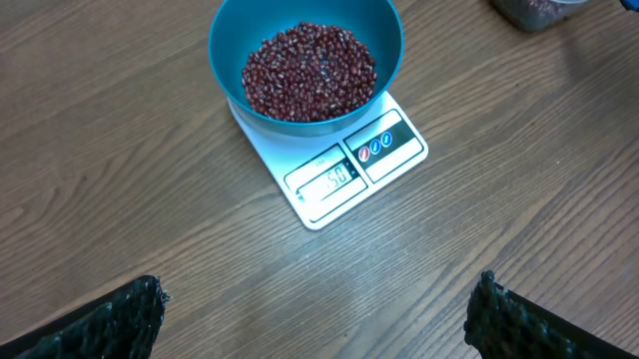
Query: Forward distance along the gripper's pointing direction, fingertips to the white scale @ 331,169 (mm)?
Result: Around 230 mm.
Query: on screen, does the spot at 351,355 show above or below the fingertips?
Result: Below.
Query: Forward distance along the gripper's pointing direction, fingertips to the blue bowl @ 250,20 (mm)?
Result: Around 287 mm.
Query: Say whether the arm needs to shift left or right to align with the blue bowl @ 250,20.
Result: Left.
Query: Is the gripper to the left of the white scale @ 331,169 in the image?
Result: Yes.
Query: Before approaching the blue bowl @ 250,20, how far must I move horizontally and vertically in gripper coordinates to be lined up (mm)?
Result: Left: 70 mm; up: 74 mm.
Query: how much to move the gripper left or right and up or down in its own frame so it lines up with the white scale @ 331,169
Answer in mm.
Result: Right: 11 mm; down: 62 mm.
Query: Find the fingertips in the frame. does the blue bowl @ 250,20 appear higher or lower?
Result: Higher.
